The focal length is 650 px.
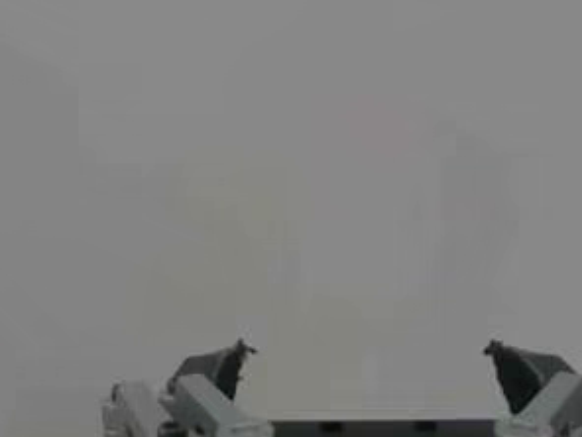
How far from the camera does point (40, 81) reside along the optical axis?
601 millimetres

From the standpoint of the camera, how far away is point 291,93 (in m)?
0.578

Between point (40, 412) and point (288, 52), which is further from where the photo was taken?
point (40, 412)

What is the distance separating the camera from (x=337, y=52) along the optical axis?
1.866ft

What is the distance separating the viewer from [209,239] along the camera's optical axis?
23.64 inches

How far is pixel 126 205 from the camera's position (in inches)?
23.83

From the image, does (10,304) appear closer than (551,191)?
No

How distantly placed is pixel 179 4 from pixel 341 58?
0.151 m

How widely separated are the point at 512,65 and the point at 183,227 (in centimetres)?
32.8

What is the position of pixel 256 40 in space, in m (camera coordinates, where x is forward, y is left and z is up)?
(0.575, 0.030, 0.158)

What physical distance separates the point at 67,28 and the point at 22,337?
291mm

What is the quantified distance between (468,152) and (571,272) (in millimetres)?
144

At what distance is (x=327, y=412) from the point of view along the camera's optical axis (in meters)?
0.608

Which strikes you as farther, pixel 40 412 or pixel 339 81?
pixel 40 412

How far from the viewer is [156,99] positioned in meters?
0.591

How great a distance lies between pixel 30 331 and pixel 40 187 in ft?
0.448

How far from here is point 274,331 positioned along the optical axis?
605mm

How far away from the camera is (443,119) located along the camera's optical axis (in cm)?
56.6

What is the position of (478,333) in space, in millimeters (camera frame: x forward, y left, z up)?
(586, -173, -106)

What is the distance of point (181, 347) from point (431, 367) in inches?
9.18

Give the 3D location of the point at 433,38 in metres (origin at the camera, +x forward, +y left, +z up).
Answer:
(0.558, -0.126, 0.158)
